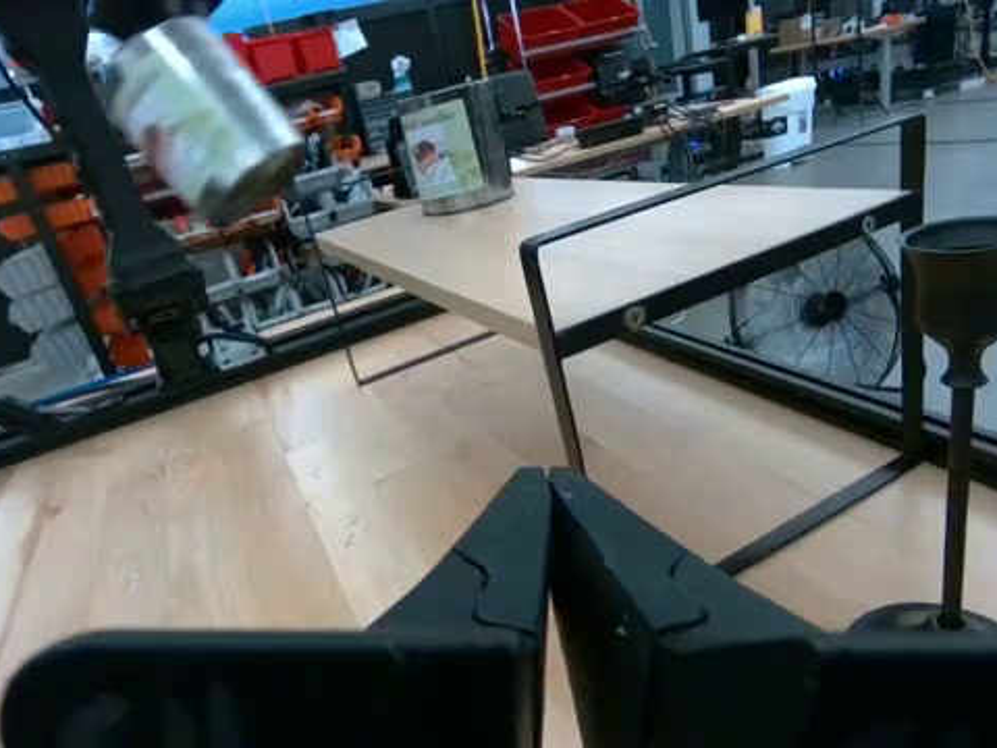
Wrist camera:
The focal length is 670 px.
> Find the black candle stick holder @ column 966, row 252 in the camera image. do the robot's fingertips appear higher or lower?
In the camera image, the robot's fingertips appear lower than the black candle stick holder @ column 966, row 252.
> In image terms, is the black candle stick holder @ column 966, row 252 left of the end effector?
no
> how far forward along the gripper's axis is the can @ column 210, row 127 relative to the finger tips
Counting only the direction the gripper points, the can @ column 210, row 127 is ahead of the jaw tips by 13.0 inches.
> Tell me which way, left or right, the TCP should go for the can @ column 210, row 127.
Measured against the claw, the can @ column 210, row 127 lies left.
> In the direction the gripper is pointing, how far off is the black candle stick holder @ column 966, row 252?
For the fingertips to be even with the black candle stick holder @ column 966, row 252, the arm must advance 3.0 inches.
